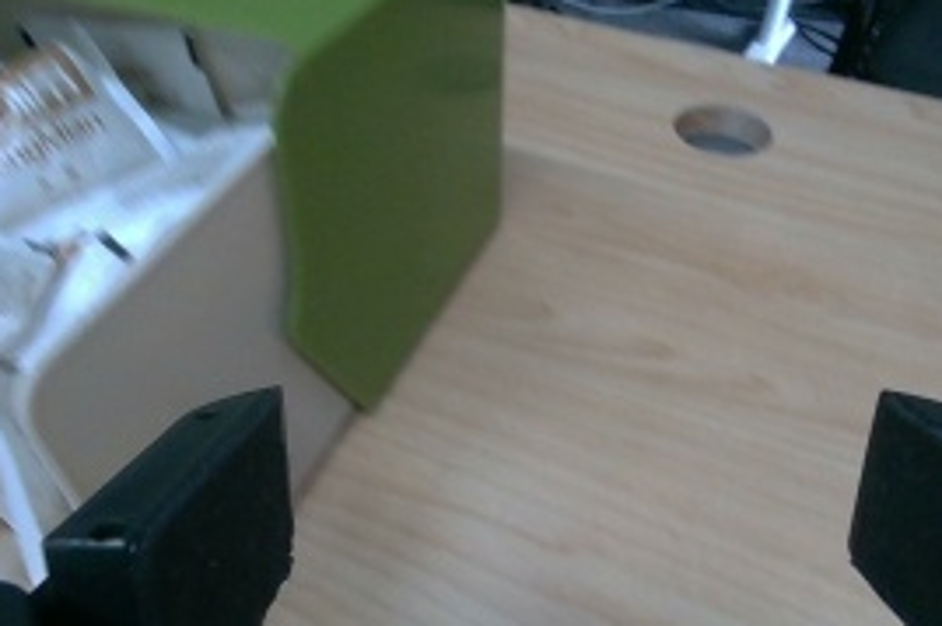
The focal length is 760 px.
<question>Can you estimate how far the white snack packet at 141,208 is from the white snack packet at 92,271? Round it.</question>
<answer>Around 0.02 m.</answer>
